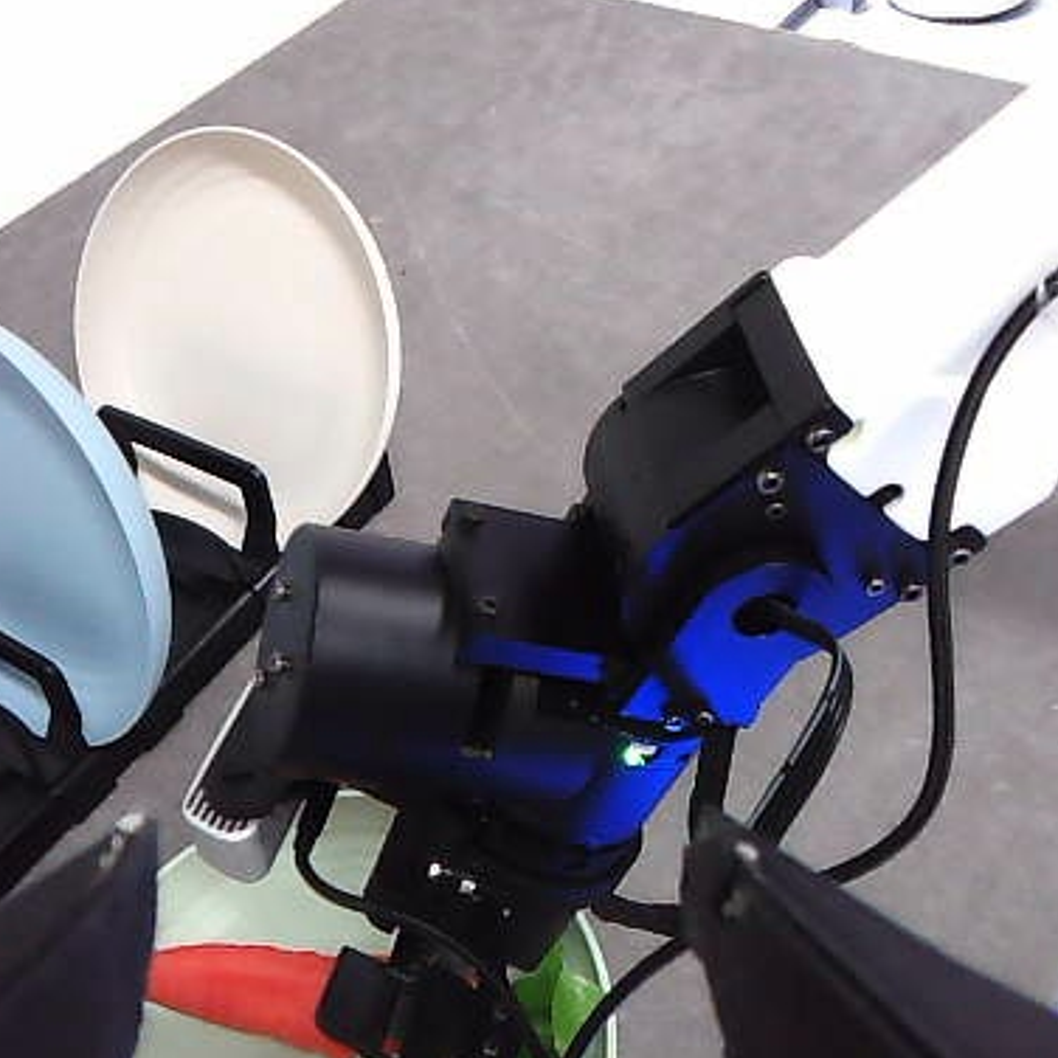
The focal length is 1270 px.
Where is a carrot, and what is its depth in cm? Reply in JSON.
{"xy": [251, 989], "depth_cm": 42.3}
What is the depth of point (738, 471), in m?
0.267
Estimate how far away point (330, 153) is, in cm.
91.4
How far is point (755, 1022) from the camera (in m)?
0.112
